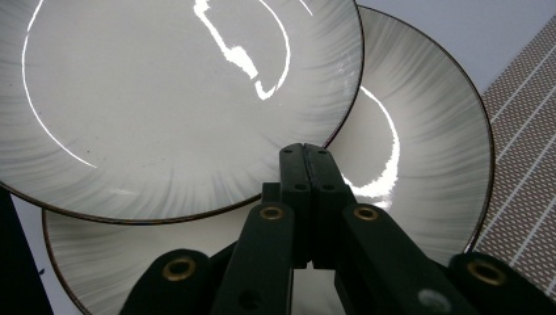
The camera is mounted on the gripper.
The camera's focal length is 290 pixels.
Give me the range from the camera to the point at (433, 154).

4.7 inches

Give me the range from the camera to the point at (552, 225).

4.6 inches

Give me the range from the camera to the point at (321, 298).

4.3 inches

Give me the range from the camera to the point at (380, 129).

5.5 inches

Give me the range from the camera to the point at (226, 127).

5.8 inches

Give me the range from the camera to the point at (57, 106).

4.9 inches

